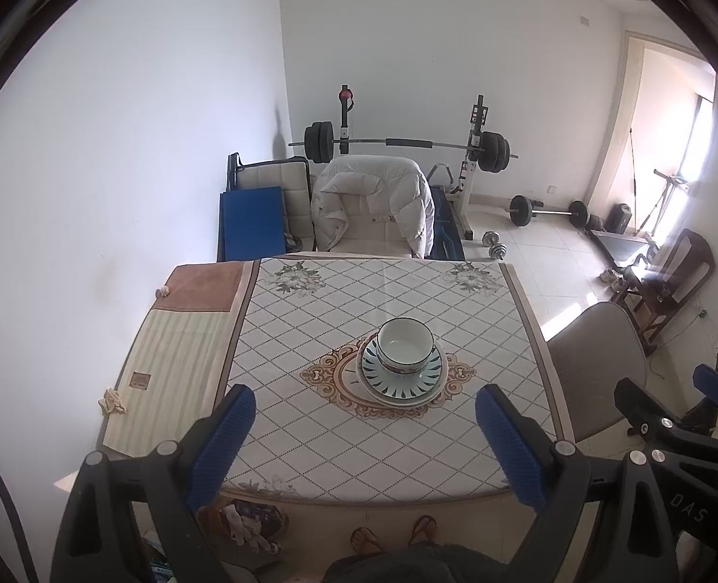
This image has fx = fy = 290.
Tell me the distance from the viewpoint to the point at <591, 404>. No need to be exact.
22 in

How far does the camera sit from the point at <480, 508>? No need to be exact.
33 in

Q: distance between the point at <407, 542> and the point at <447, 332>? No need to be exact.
33 in

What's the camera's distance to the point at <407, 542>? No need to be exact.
31 in

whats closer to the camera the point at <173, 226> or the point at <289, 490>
the point at <289, 490>

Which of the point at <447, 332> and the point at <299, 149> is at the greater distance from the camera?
the point at <299, 149>

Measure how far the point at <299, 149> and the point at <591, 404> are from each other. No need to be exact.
93 in

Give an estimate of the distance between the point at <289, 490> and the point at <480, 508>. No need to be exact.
35 in

